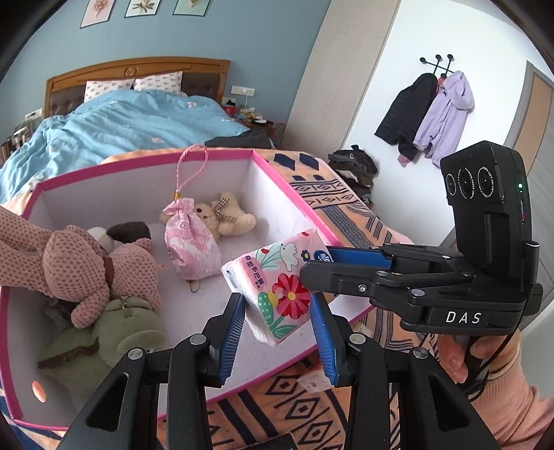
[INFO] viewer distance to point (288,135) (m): 2.4
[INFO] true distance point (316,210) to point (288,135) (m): 2.2
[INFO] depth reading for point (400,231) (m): 1.5
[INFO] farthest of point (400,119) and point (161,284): point (400,119)
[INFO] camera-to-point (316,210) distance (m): 0.4
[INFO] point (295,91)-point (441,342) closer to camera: point (441,342)
